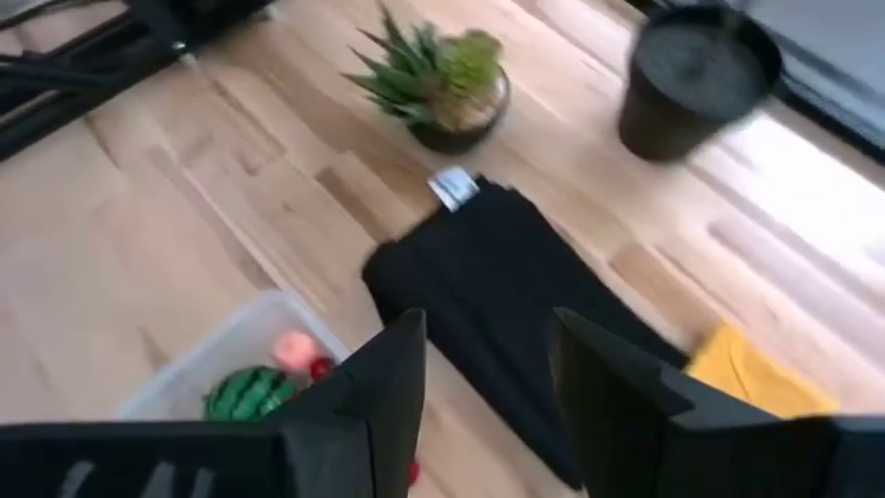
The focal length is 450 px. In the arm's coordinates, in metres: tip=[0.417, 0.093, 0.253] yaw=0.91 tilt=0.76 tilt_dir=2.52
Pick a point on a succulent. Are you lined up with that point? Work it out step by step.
Succulent: at (432, 83)
Where the gripper would land, going straight down: (477, 405)
Offset right in the image ≈ -0.034 m
Offset up in the image ≈ 0.232 m
Image right, in the arm's axes = (cos(yaw), sin(yaw)) = (cos(0.91), sin(0.91)) = (0.614, 0.790)
Image up, in the arm's axes = (-sin(yaw), cos(yaw)) = (-0.790, 0.614)
Move = offset right × image right + offset up × image up = -0.034 × (0.614, 0.790) + 0.232 × (-0.790, 0.614) = (-0.204, 0.116) m
Goal = tip + move = (0.417, 0.093) + (-0.204, 0.116) = (0.213, 0.209) m
Distance to move = √((-0.204)² + 0.116²) = 0.235 m
Lined up (within 0.02 m)? 0.235 ≥ 0.02, so no
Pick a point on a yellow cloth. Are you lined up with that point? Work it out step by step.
Yellow cloth: at (729, 365)
Where the gripper would land, going straight down: (477, 405)
Offset right in the image ≈ 0.200 m
Offset up in the image ≈ 0.029 m
Image right, in the arm's axes = (cos(yaw), sin(yaw)) = (cos(0.91), sin(0.91)) = (0.614, 0.790)
Image up, in the arm's axes = (-sin(yaw), cos(yaw)) = (-0.790, 0.614)
Move = offset right × image right + offset up × image up = 0.200 × (0.614, 0.790) + 0.029 × (-0.790, 0.614) = (0.100, 0.176) m
Goal = tip + move = (0.417, 0.093) + (0.100, 0.176) = (0.517, 0.269) m
Distance to move = √(0.100² + 0.176²) = 0.202 m
Lined up (within 0.02 m)? 0.202 ≥ 0.02, so no
